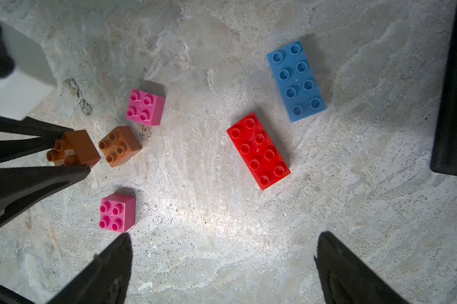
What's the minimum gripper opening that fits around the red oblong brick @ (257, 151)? I'd say 1.2 inches.
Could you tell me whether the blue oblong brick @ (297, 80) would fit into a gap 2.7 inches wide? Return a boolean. True
